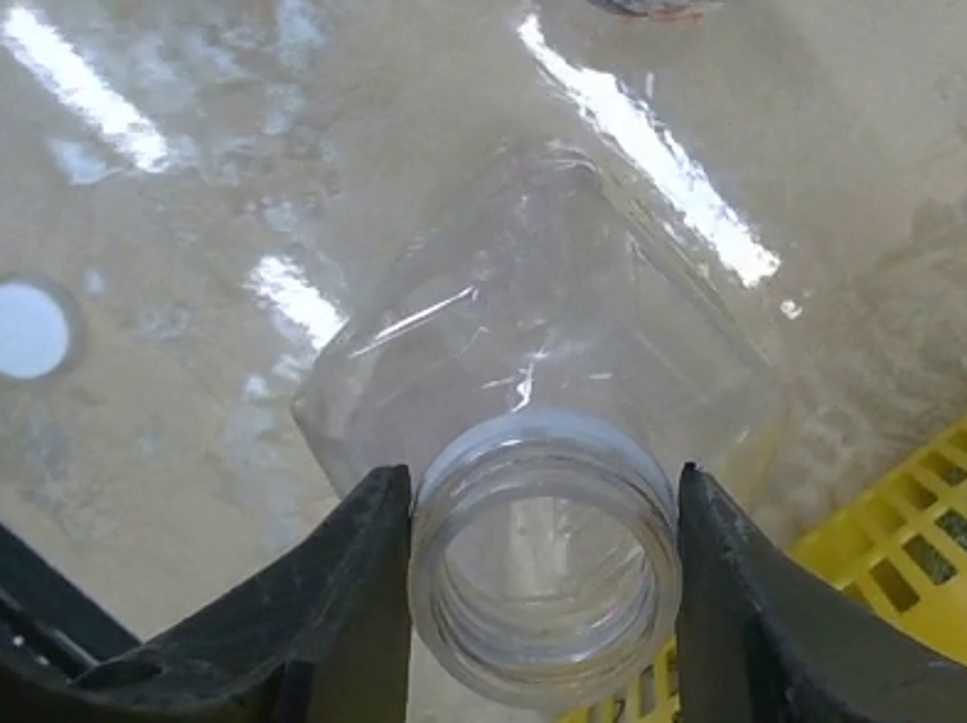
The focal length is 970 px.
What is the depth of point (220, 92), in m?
0.376
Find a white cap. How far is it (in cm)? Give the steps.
Pixel: (20, 325)
Edges: (22, 281), (22, 379)
Size in the image = 379 − 281 = 98 px
Real size ≈ 4.1 cm
Depth = focal length × real size ÷ size in the image = 970 × 4.1 ÷ 98 = 40.6 cm
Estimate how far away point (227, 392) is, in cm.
40.3
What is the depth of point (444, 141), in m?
0.383
